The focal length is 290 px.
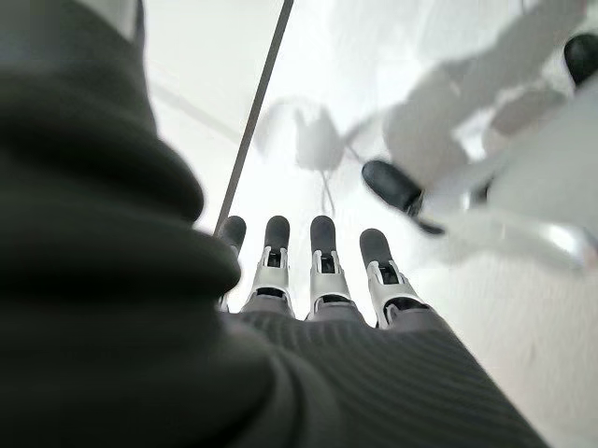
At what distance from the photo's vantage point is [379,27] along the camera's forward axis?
56.8cm

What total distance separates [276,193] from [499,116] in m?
0.417

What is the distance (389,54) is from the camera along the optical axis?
0.564 metres

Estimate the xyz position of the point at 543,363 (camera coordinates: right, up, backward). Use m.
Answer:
(0.430, -0.261, -0.491)

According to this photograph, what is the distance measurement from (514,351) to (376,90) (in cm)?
50.9

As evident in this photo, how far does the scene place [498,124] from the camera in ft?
1.731

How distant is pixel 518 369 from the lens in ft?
1.632

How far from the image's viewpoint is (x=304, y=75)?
1.912ft

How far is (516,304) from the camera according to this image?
0.503 m

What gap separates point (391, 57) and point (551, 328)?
1.771 ft

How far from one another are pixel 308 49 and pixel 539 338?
2.131 feet

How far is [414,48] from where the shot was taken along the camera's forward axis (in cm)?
55.9

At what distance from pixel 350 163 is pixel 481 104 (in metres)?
0.244

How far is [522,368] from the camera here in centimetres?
49.6

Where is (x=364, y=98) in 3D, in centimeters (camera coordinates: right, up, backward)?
(16.1, 20.2, -56.4)

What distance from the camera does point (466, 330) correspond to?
20.19 inches

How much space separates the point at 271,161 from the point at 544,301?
0.523m

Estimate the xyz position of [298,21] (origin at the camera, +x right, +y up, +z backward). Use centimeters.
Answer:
(3.6, 35.9, -58.8)
